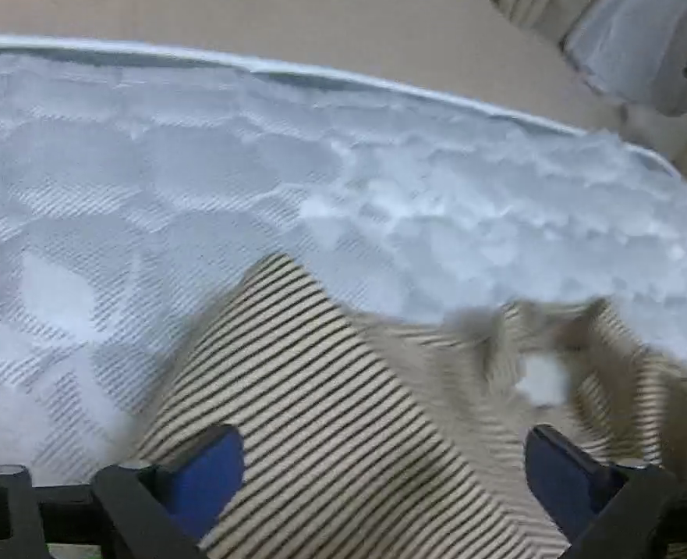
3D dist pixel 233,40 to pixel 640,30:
1.11 m.
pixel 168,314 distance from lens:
0.24 m.
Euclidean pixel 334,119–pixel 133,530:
0.35 m.
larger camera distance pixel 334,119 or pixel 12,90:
Pixel 334,119.
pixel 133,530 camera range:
0.08 m.
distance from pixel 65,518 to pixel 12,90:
0.27 m.
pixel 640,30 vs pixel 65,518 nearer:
Pixel 65,518.
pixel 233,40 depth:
0.67 m.
